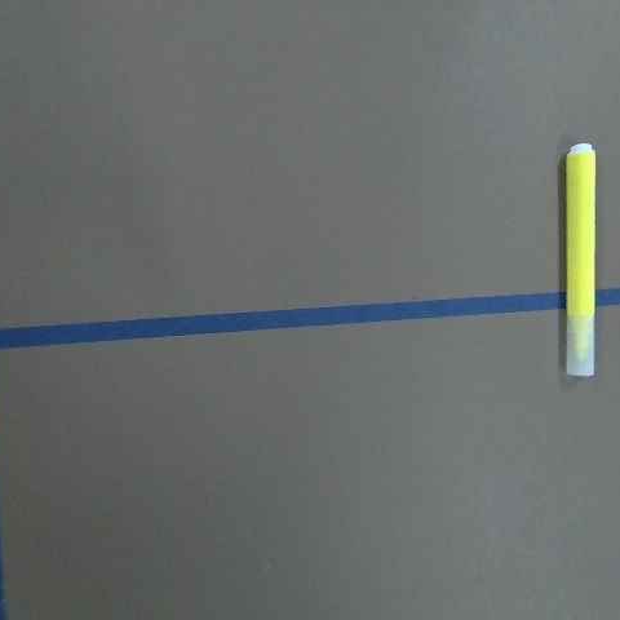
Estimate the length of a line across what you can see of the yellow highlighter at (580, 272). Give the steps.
True span ~ 12.9 cm
Edge pixels: (580, 144), (580, 375)
Span in pixels = 375 - 144 = 231 px
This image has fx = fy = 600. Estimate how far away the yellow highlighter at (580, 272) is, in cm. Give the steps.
Depth = focal length * true span / span in pixels = 600 * 12.9 / 231 = 33.5 cm
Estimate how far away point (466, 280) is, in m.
0.330
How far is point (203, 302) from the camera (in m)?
0.307
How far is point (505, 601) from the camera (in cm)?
35.1
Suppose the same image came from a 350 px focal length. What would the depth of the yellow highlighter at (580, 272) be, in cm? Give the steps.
Depth = focal length * true span / span in pixels = 350 * 12.9 / 231 = 19.5 cm
